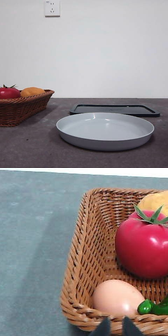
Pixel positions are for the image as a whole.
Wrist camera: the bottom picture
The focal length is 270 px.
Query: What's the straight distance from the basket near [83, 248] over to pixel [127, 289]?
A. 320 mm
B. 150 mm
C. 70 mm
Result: C
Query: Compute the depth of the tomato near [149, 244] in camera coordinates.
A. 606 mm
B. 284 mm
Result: B
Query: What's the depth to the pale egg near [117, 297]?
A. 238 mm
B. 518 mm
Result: A
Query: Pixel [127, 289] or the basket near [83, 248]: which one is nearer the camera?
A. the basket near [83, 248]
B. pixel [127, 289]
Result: B
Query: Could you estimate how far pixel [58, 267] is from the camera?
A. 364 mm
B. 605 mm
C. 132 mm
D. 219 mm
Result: A
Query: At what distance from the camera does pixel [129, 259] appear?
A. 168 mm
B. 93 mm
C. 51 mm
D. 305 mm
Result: D
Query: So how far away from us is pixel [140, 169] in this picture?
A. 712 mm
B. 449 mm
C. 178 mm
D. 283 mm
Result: A
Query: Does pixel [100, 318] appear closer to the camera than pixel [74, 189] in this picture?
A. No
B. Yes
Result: B
